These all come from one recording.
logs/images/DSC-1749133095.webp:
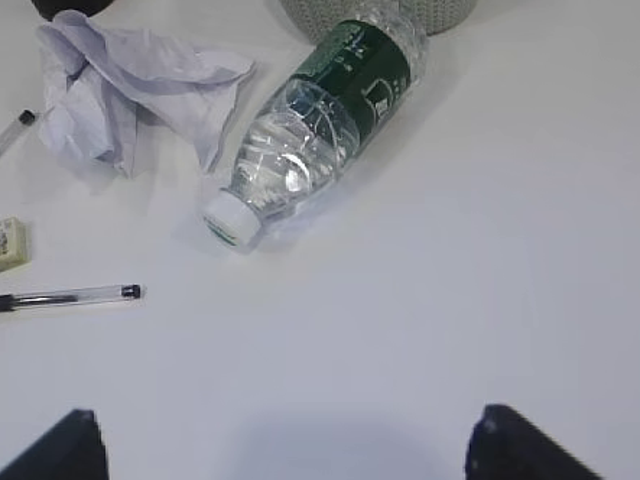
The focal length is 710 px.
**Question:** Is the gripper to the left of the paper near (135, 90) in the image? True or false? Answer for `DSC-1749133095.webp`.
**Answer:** false

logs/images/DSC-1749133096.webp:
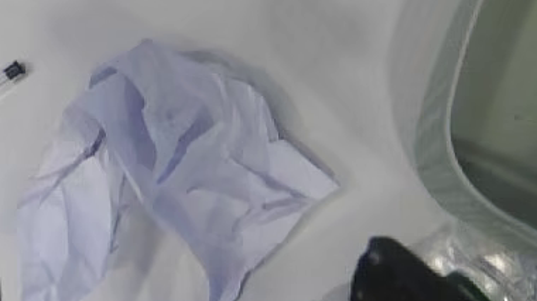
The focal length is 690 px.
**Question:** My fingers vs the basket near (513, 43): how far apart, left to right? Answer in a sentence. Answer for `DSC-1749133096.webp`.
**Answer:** To line the gripper up with the basket near (513, 43), it needs to move 18.1 centimetres right.

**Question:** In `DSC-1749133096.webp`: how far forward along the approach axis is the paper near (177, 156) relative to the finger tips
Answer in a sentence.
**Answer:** The forward distance from the fingertips along the approach axis to the paper near (177, 156) is 16.6 centimetres.

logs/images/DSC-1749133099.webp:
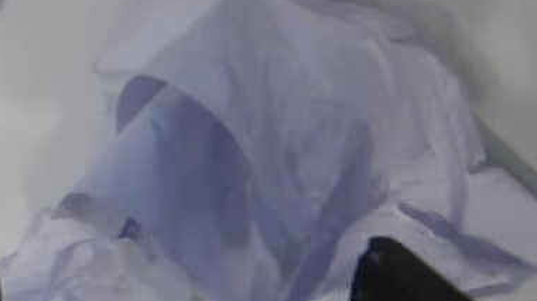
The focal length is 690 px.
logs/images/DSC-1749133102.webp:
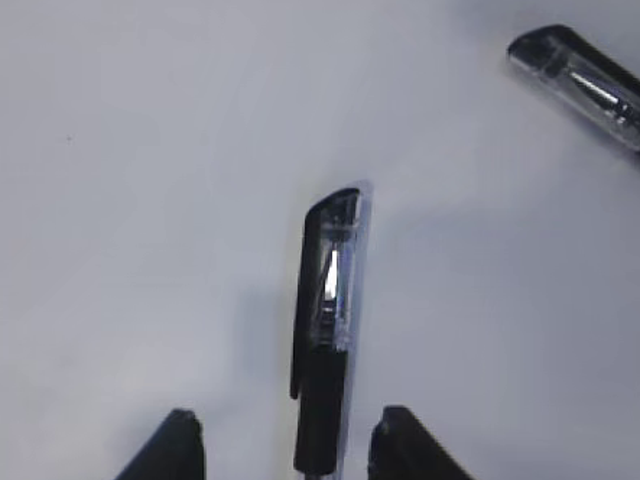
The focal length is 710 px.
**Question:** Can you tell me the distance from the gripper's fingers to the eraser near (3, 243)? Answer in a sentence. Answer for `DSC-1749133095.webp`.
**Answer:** Distance from the claw tips to the eraser near (3, 243) is estimated at 38.9 centimetres.

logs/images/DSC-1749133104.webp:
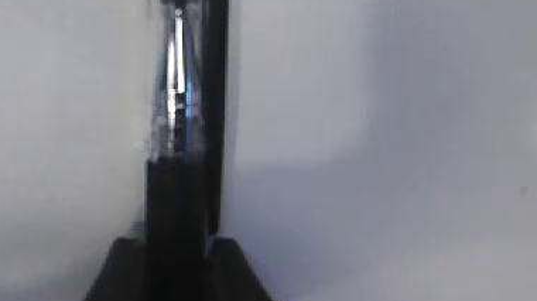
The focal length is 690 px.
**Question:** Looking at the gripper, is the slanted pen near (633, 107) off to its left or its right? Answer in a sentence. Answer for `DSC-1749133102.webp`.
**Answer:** To reach the slanted pen near (633, 107), the hand has to go right.

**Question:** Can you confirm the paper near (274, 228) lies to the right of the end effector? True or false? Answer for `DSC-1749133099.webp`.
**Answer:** true

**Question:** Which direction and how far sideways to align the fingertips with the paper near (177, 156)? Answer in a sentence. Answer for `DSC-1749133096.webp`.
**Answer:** With respect to the gripper tips, the lateral displacement of the paper near (177, 156) is 0.6 centimetres right.

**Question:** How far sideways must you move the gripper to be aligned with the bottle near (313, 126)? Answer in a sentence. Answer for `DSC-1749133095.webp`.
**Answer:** The arm's lateral step to align the jaws with the bottle near (313, 126) is 2.4 centimetres right.

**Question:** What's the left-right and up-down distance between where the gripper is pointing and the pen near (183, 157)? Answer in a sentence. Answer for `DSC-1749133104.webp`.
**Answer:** To line the gripper up with the pen near (183, 157), it should move 0.2 centimetres right and 2.1 centimetres up.

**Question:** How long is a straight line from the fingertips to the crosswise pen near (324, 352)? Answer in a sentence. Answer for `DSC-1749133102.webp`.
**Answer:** The gap between the jaw tips and the crosswise pen near (324, 352) is about 4.9 centimetres.

